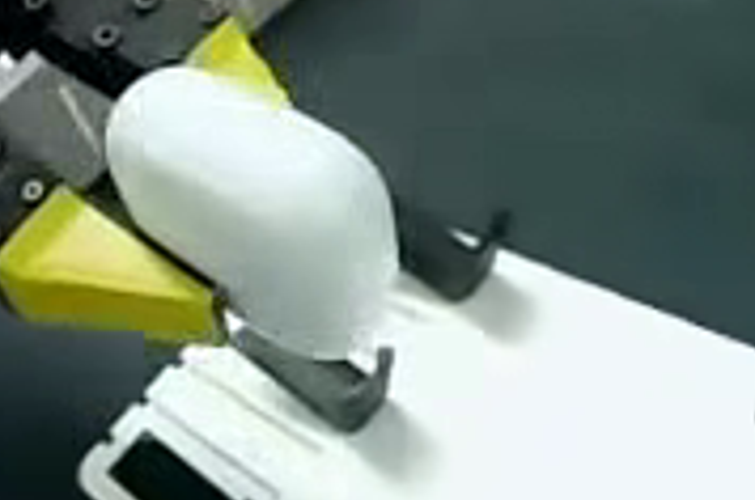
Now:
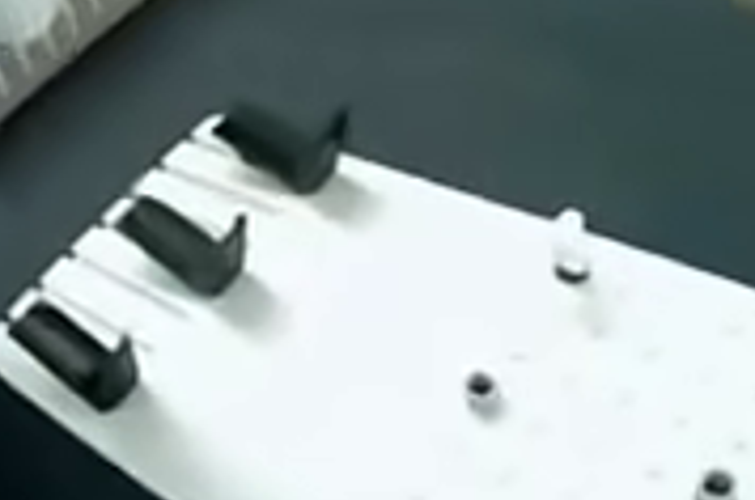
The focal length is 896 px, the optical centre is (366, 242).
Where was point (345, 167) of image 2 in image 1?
[500, 267]
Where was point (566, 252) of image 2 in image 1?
out of view
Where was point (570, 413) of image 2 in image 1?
out of view
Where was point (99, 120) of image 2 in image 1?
hidden
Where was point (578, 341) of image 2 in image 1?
out of view
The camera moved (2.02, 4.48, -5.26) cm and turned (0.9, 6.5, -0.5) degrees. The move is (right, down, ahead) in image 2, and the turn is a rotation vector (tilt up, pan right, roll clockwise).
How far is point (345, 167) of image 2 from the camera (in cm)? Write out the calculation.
Match in image 1: (500, 267)
Lens distortion: small
Corrected for the turn = (500, 267) rotated by (-0.9, -6.5, 0.5) degrees = (397, 281)
Parallax in y = 281 − 167 = 114 px
Pixels from centre = 281 − 242 = 39 px
Depth = (focal length × move down − pixels from centre × move ahead) ÷ parallax = (896 × 4.48 − 39 × (-5.26)) ÷ 114 = (4014.08 − (-205.14)) ÷ 114 = 4219.22 ÷ 114 = 37.0 cm
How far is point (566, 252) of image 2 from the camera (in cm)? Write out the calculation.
Match in image 1: out of view, so can't triangulate
Depth ≈ 30.0 cm
